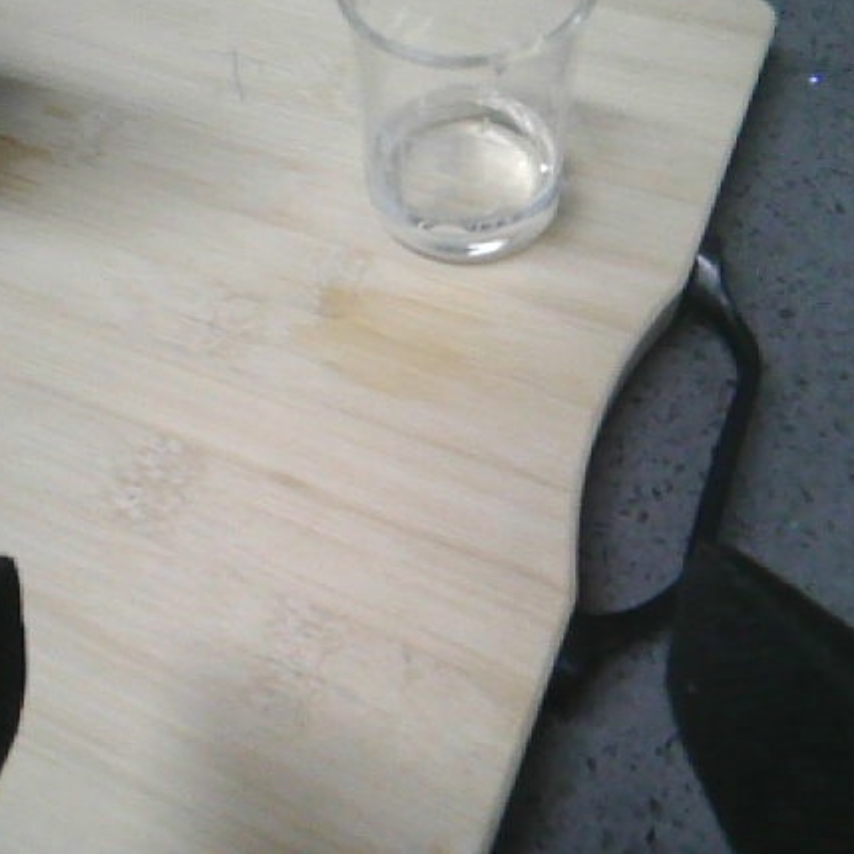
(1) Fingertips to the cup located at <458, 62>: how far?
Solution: about 4.0 inches
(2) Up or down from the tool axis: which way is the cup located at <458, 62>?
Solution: up
